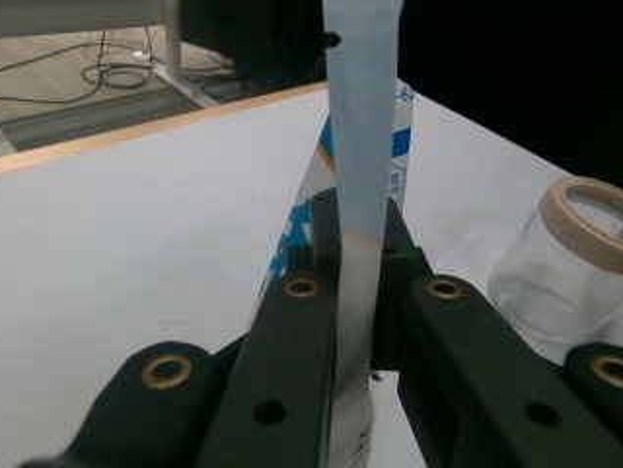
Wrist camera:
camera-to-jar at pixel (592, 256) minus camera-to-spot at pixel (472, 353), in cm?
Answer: 18.1 cm
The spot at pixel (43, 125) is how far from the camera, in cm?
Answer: 150.2 cm
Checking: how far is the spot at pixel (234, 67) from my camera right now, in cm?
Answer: 211.2 cm
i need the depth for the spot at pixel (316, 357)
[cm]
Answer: 6.1 cm
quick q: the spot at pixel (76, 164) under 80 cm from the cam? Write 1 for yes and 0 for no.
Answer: 1
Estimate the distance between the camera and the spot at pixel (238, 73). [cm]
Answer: 206.7 cm
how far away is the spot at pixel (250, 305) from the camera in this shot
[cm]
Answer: 27.3 cm
